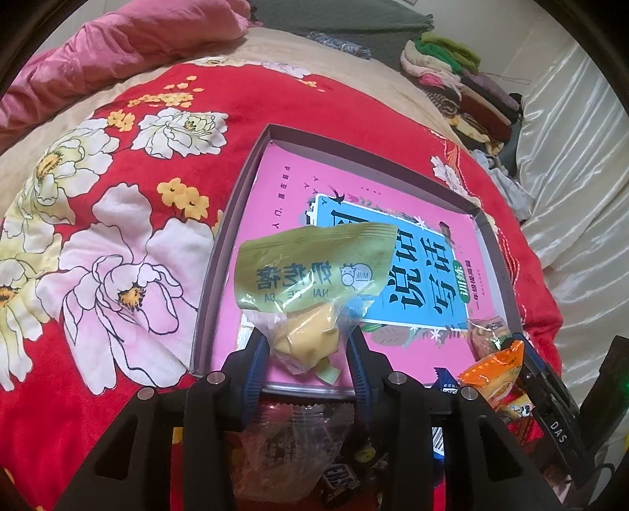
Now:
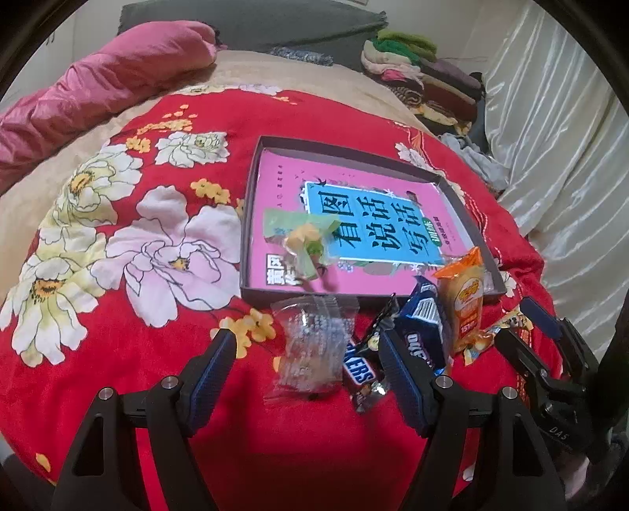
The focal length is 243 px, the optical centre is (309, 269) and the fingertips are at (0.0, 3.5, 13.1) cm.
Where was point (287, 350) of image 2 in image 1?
[243, 474]
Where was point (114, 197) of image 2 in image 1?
[72, 193]
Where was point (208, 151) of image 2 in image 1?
[196, 138]
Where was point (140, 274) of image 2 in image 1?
[79, 312]
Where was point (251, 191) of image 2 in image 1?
[238, 201]
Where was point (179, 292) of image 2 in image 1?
[118, 351]
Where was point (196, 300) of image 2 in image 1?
[138, 370]
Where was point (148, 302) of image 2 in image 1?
[84, 356]
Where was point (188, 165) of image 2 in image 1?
[165, 156]
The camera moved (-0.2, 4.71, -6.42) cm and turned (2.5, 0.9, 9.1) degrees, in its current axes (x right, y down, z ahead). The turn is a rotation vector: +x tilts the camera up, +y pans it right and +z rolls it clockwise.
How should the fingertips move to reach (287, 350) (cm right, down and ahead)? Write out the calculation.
Same point in image 1: (243, 474)
Lens distortion: too large to triangulate
Depth by eye ≈ 13.7 cm
Right of the camera ≈ -1.3 cm
Down from the camera ≈ 4.8 cm
From the fingertips = (right, down, depth) - fingertips = (-1.3, 4.8, 13.7) - (0.0, 3.5, 13.1) = (-1.3, 1.3, 0.6) cm
Between the fingers? maybe
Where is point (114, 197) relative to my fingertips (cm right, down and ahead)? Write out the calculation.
Same point in image 1: (72, 193)
Lens distortion: too large to triangulate
Depth by eye ≈ 17.8 cm
Right of the camera ≈ -19.6 cm
Down from the camera ≈ -7.2 cm
From the fingertips = (right, down, depth) - fingertips = (-19.6, -7.2, 17.8) - (0.0, 3.5, 13.1) = (-19.6, -10.7, 4.7) cm
Between the fingers? no
